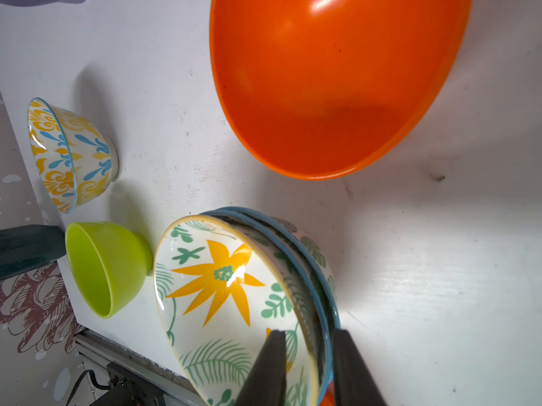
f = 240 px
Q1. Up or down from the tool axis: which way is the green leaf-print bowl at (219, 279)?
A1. down

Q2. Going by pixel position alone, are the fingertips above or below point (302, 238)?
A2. below

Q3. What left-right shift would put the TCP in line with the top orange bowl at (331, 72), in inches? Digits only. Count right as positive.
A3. 0.5

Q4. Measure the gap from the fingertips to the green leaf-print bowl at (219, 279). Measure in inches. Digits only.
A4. 4.0

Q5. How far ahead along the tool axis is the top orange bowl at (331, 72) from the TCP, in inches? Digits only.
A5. 3.6

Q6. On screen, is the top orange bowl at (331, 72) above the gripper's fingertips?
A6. yes

